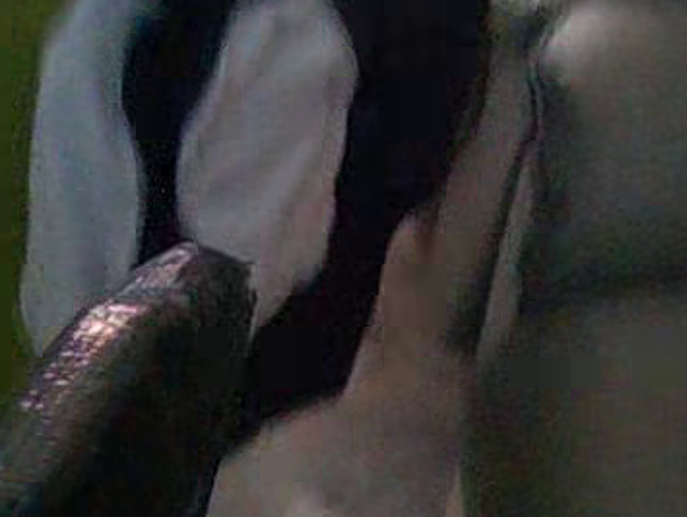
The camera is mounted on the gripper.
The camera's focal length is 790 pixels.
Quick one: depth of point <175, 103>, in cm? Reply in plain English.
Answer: Depth: 33.2 cm.
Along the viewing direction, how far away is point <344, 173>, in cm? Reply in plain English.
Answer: Looks like 45.8 cm.
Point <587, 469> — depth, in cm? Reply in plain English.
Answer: The camera is 44.3 cm from point <587, 469>.
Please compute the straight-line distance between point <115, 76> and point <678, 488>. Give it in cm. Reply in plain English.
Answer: I get 35.9 cm.
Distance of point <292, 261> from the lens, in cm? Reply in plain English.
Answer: Around 43.9 cm.
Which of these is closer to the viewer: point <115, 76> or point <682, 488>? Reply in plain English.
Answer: I'd say point <115, 76>.
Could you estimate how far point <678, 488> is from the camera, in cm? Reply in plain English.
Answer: I'd estimate 42.3 cm.
